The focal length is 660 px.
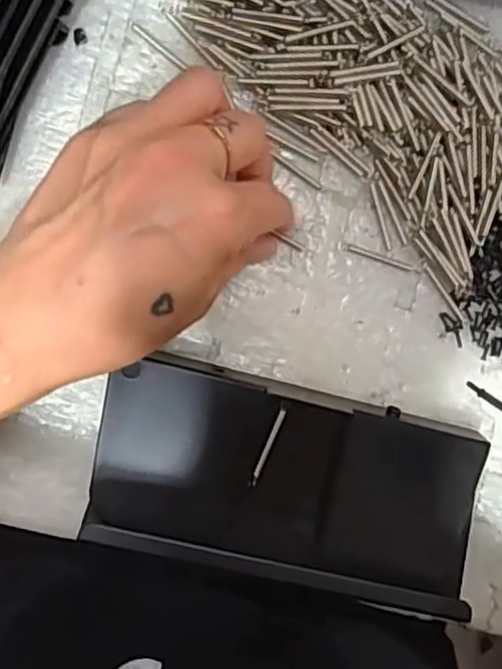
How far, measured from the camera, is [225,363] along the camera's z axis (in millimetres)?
298

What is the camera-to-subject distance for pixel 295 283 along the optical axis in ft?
0.980

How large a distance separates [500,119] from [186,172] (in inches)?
6.33

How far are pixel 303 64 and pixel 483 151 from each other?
0.089m

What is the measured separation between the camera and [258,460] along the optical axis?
27.8 centimetres

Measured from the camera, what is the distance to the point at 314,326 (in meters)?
0.301

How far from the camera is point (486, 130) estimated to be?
0.292 m

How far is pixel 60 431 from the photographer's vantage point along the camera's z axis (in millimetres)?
290

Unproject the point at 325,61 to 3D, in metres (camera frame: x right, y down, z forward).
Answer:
(0.033, -0.119, 0.288)

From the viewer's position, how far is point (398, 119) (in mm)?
291

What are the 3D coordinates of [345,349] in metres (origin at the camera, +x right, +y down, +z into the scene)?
(0.043, 0.007, 0.303)

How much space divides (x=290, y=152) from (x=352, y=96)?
36 millimetres

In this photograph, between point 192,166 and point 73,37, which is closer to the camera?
point 192,166

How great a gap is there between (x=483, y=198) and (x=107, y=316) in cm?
18.0

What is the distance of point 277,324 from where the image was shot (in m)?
0.300

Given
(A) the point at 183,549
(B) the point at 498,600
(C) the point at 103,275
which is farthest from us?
(B) the point at 498,600

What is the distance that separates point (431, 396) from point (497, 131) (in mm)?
123

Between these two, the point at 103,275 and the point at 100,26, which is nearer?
the point at 103,275

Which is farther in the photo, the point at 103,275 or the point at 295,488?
the point at 295,488

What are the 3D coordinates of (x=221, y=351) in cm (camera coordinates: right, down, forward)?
(-1.3, 0.7, 29.8)

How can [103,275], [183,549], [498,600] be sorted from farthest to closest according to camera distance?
[498,600], [183,549], [103,275]

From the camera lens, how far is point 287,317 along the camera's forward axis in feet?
0.983

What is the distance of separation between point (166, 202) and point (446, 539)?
190 mm
